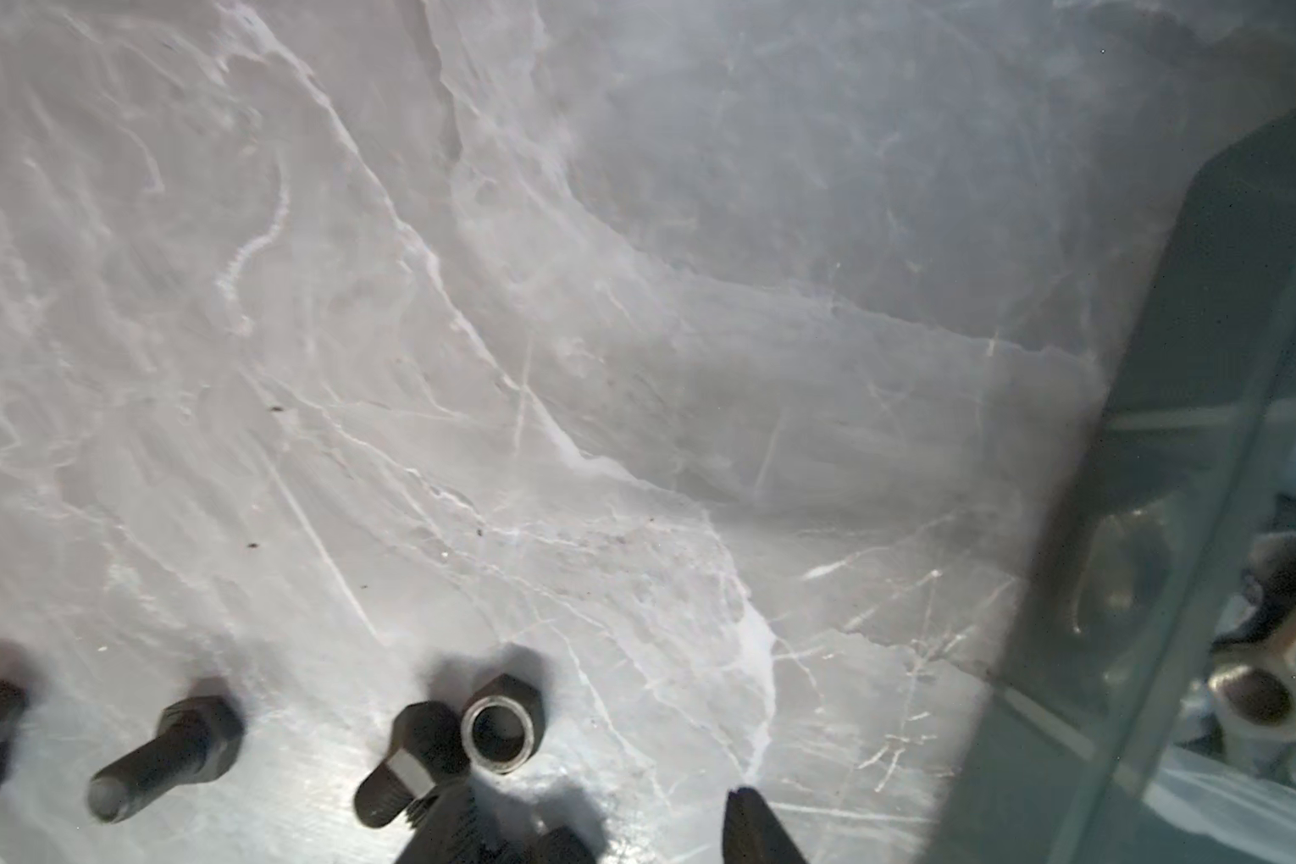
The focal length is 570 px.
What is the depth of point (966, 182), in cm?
14.3
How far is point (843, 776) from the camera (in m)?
0.156
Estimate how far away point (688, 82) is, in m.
0.149
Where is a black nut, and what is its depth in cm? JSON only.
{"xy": [501, 725], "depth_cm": 15.9}
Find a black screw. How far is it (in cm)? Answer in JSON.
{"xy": [191, 753], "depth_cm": 16.0}
